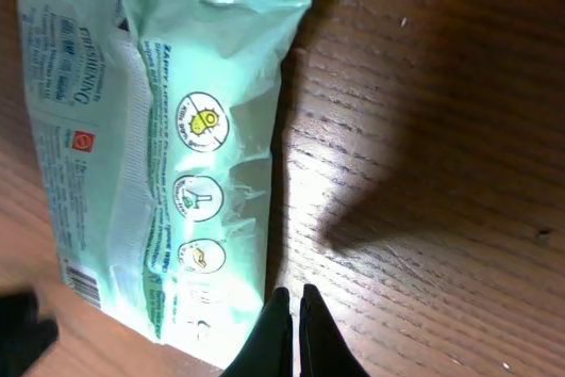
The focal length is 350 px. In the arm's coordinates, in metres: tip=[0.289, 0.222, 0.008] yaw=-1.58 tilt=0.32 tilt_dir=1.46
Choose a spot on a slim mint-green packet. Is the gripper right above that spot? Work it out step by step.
Slim mint-green packet: at (213, 43)
Spot straight below the gripper: (311, 273)
Gap right in the image ~ -0.021 m
Gap up in the image ~ 0.070 m
Image right, in the arm's axes = (cos(yaw), sin(yaw)) = (cos(-1.58), sin(-1.58)) = (-0.009, -1.000)
Image up, in the arm's axes = (-sin(yaw), cos(yaw)) = (1.000, -0.009)
Move = gap right * image right + gap up * image up = -0.021 * (-0.009, -1.000) + 0.070 * (1.000, -0.009) = (0.070, 0.020) m
Goal = tip + move = (0.289, 0.222) + (0.070, 0.020) = (0.359, 0.242) m
Distance to move = sqrt(0.070**2 + 0.020**2) = 0.073 m
Lined up (within 0.02 m)? 0.073 >= 0.02, so no
